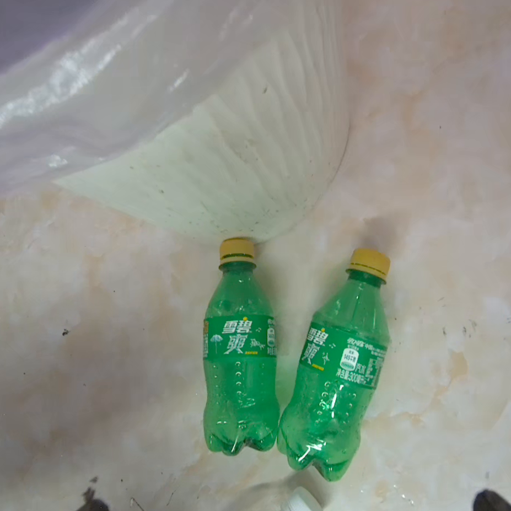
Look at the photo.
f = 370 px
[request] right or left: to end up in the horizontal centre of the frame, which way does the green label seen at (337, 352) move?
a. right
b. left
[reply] b. left
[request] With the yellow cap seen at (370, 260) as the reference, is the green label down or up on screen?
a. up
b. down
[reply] b. down
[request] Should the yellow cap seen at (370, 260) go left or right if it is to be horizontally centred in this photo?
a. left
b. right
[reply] a. left
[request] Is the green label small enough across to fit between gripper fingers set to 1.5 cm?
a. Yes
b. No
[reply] b. No
